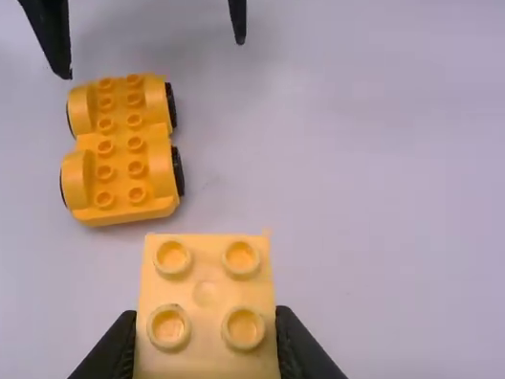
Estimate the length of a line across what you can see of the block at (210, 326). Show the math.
Real size: about 3.1 cm
Opposite edges: (136, 326), (274, 326)
Size in the image = 274 - 136 = 138 px
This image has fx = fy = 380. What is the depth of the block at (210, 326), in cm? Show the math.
Distance = focal length * real size / size in the image = 380 * 3.1 / 138 = 8.5 cm
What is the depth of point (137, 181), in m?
0.190
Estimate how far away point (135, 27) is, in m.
0.286
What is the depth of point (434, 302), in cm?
16.9
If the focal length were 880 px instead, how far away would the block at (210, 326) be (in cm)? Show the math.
Distance = focal length * real size / size in the image = 880 * 3.1 / 138 = 19.8 cm
